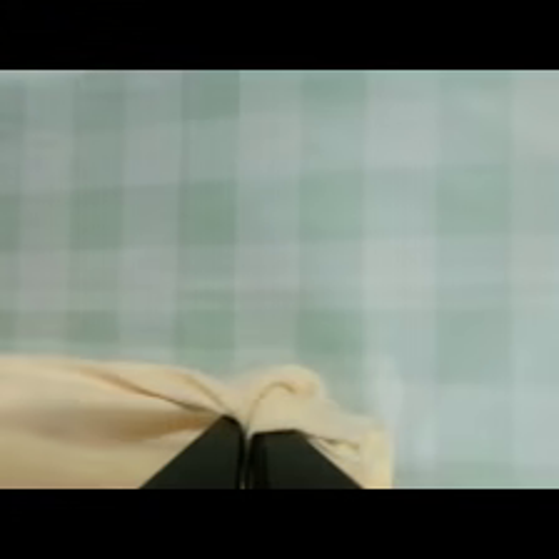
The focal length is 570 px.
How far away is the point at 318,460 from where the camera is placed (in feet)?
0.483

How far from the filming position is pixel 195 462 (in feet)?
0.471

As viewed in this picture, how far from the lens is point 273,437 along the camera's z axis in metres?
0.164

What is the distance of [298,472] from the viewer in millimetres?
138
